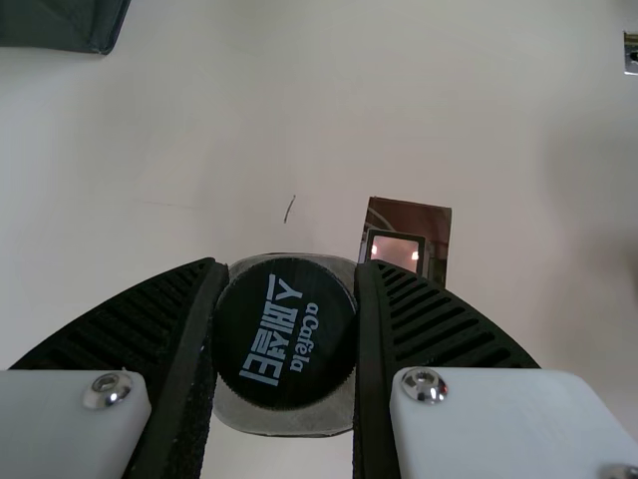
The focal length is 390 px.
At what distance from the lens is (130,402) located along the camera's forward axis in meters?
0.06

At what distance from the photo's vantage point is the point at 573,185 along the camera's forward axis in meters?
0.28

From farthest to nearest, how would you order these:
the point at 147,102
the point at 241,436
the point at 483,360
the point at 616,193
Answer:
the point at 147,102, the point at 616,193, the point at 241,436, the point at 483,360

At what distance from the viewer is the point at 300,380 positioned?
9.5 cm

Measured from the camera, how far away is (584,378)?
0.794ft

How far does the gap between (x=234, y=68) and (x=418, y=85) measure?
150 millimetres

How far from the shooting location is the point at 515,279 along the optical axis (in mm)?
261

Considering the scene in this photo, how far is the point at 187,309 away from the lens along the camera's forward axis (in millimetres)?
96

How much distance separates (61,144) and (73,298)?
12.8cm

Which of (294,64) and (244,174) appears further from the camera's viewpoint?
(294,64)

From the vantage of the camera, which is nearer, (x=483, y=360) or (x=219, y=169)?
(x=483, y=360)

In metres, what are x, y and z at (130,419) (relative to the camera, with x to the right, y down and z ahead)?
(-0.030, 0.030, 0.062)

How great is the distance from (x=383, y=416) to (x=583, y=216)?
26.9cm

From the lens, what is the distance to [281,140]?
30.0cm

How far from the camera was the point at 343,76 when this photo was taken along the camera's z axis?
311mm

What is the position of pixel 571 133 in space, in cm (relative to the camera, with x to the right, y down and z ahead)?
(18.8, -7.5, 28.7)

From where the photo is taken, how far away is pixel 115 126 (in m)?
0.31

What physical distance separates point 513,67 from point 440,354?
301 millimetres

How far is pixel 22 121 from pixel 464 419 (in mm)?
392

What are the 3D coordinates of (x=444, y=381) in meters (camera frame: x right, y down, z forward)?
(0.022, 0.026, 0.068)

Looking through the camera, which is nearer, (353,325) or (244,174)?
(353,325)

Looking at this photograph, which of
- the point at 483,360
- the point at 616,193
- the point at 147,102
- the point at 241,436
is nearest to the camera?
the point at 483,360

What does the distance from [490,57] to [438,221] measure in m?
0.15
